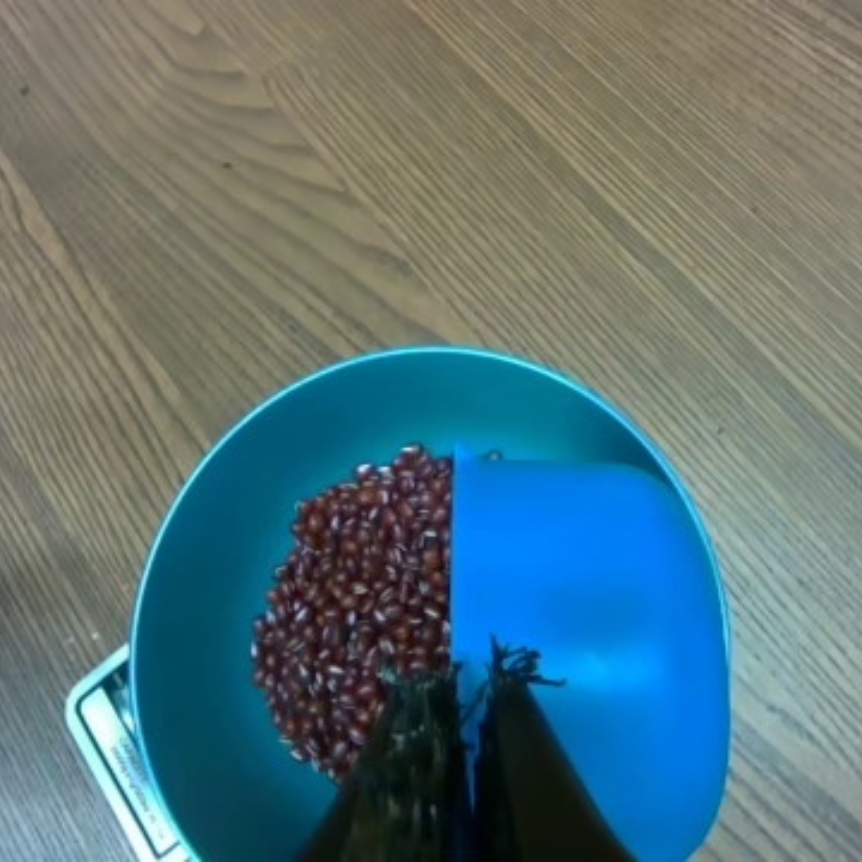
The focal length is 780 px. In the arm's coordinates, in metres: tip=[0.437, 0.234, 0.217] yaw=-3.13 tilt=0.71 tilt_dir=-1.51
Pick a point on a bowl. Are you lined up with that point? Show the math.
Bowl: pixel (444, 396)
Going straight down, the gripper lands at: (504, 671)
Gap right in the picture: about -0.019 m
Gap up in the picture: about 0.088 m
Picture right, in the arm's axes = (cos(yaw), sin(yaw)) = (cos(-3.13), sin(-3.13)) = (-1.000, -0.012)
Picture up, in the arm's axes = (-sin(yaw), cos(yaw)) = (0.012, -1.000)
Move = gap right * picture right + gap up * picture up = -0.019 * (-1.000, -0.012) + 0.088 * (0.012, -1.000) = (0.020, -0.088) m
Goal = tip + move = (0.437, 0.234) + (0.020, -0.088) = (0.457, 0.146) m
Distance to move = sqrt(0.020^2 + (-0.088)^2) = 0.090 m
Lined up (within 0.02 m)? 0.090 >= 0.02, so no
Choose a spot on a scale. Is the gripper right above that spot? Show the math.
Scale: pixel (96, 709)
Going straight down, the gripper lands at: (504, 671)
Gap right in the picture: about -0.157 m
Gap up in the picture: about -0.016 m
Picture right, in the arm's axes = (cos(yaw), sin(yaw)) = (cos(-3.13), sin(-3.13)) = (-1.000, -0.012)
Picture up, in the arm's axes = (-sin(yaw), cos(yaw)) = (0.012, -1.000)
Move = gap right * picture right + gap up * picture up = -0.157 * (-1.000, -0.012) + (-0.016) * (0.012, -1.000) = (0.157, 0.018) m
Goal = tip + move = (0.437, 0.234) + (0.157, 0.018) = (0.594, 0.252) m
Distance to move = sqrt(0.157^2 + 0.018^2) = 0.158 m
Lined up (within 0.02 m)? 0.158 >= 0.02, so no
